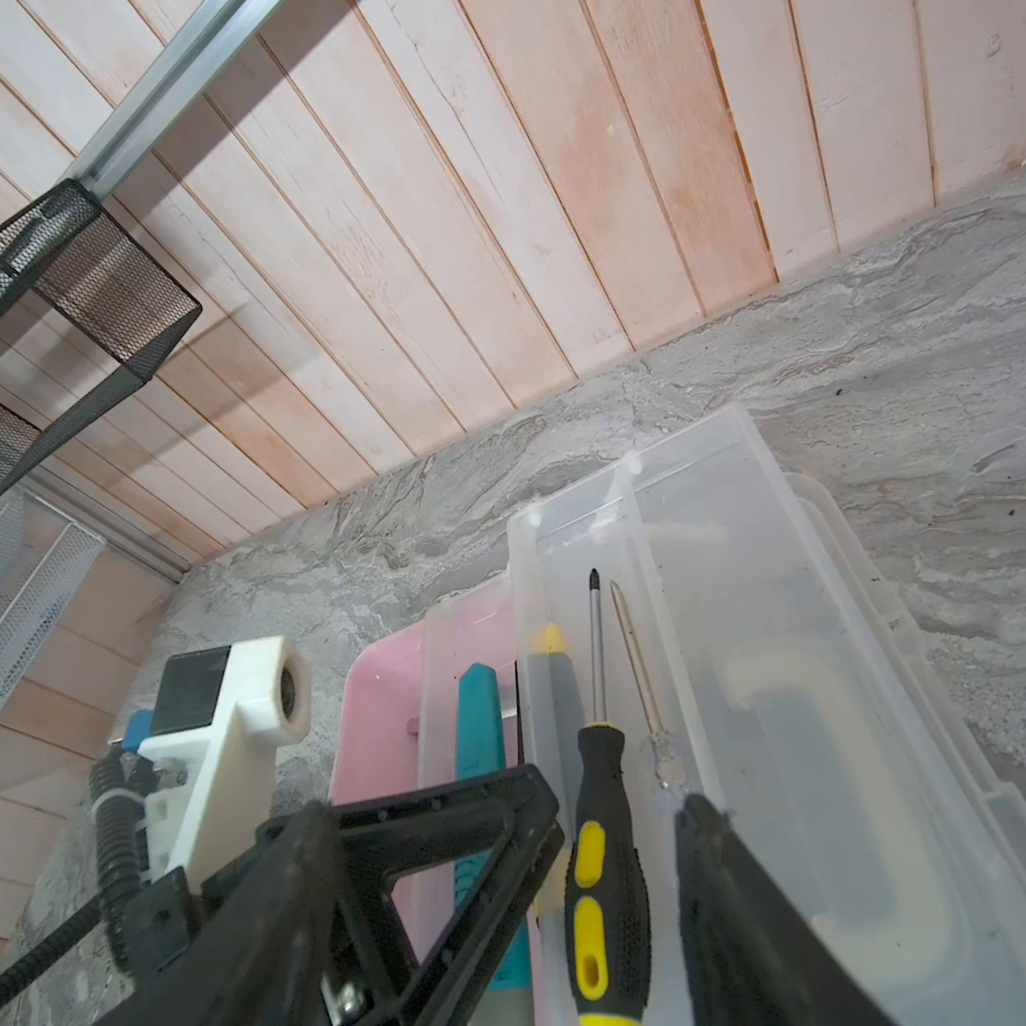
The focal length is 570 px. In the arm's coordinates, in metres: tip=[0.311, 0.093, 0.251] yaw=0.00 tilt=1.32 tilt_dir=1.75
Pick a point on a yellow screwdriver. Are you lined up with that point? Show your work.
Yellow screwdriver: at (606, 895)
Spot straight below the gripper: (822, 1007)
Error right in the picture: about -0.027 m
Error up in the picture: about 0.014 m
Picture right, in the arm's axes = (cos(yaw), sin(yaw)) = (cos(0.00), sin(0.00)) = (1.000, 0.000)
Picture up, in the arm's axes = (-sin(yaw), cos(yaw)) = (0.000, 1.000)
Move = error right * picture right + error up * picture up = -0.027 * (1.000, 0.000) + 0.014 * (0.000, 1.000) = (-0.027, 0.014) m
Goal = tip + move = (0.311, 0.093) + (-0.027, 0.014) = (0.284, 0.107) m
Distance to move = sqrt((-0.027)^2 + 0.014^2) = 0.030 m
Lined up (within 0.02 m)? 0.030 >= 0.02, so no
